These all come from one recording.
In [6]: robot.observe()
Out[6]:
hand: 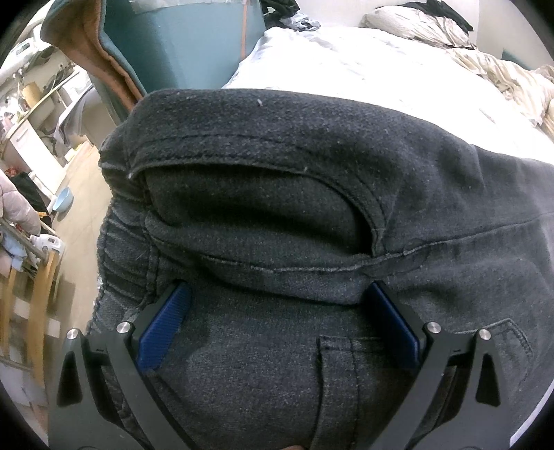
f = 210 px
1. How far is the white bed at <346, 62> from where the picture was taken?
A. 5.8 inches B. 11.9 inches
B.
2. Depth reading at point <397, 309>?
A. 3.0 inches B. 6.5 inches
A.
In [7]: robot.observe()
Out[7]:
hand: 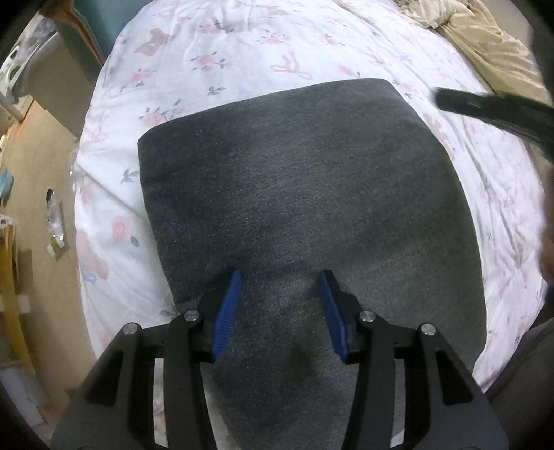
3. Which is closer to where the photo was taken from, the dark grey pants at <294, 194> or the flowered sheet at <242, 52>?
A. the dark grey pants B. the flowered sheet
A.
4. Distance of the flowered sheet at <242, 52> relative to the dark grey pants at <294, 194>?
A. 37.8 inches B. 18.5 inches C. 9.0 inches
C.
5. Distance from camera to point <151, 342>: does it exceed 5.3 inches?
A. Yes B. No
B.
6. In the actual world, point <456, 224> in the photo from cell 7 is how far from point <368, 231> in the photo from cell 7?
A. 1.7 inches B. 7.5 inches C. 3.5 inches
C.
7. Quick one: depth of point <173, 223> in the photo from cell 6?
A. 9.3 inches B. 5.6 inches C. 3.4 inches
C.
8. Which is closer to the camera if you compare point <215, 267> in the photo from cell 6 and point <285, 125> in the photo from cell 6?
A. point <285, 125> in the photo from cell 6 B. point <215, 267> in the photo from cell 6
A.
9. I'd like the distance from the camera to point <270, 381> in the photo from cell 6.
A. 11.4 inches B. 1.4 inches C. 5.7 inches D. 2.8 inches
D.
